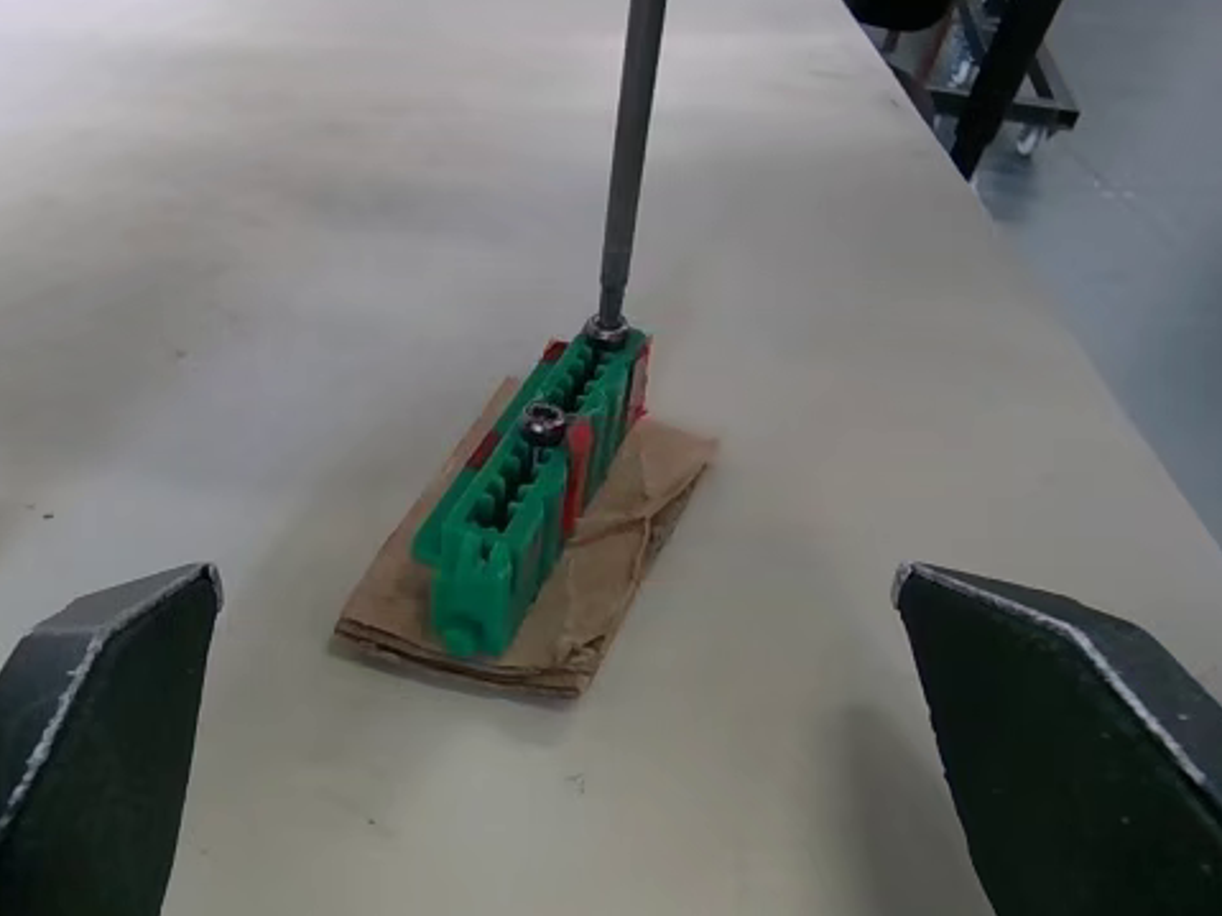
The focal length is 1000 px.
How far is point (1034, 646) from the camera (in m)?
0.075
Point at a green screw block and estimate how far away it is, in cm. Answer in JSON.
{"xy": [491, 539], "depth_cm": 9.7}
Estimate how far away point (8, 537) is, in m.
0.116
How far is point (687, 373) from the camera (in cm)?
14.1
